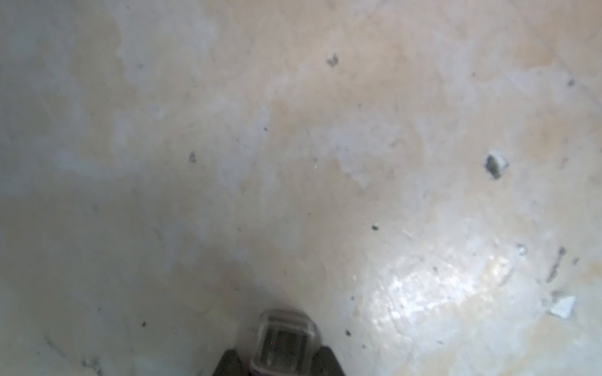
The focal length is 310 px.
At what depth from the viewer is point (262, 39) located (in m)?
0.070

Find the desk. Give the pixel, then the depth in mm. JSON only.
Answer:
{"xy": [332, 97], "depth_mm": 73}

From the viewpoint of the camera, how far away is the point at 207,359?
84 millimetres

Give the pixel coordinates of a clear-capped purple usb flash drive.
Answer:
(281, 341)

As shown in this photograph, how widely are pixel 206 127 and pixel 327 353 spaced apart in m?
0.062

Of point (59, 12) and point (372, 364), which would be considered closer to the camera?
point (59, 12)

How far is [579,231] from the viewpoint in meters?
0.082

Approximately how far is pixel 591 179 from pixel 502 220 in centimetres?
2.2

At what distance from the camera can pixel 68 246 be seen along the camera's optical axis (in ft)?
0.256

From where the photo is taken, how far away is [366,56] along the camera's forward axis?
72mm

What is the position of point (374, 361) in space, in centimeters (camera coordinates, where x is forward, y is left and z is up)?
(8.7, -2.0, -4.4)

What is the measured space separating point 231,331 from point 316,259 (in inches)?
1.15

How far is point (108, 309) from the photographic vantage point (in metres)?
0.082

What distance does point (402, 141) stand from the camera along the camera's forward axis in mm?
76

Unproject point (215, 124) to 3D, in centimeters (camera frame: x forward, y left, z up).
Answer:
(7.3, 2.0, 1.4)

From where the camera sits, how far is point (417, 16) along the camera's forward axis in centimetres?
7.0
